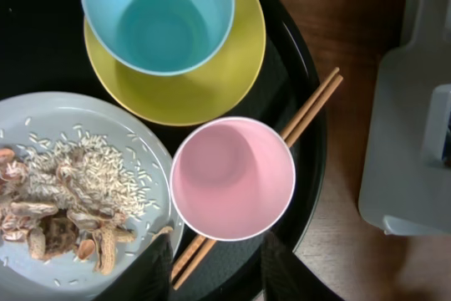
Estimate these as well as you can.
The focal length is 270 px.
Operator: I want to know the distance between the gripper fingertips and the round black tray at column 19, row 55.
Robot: 21.9 cm
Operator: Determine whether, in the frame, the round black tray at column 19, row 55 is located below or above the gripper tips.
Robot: above
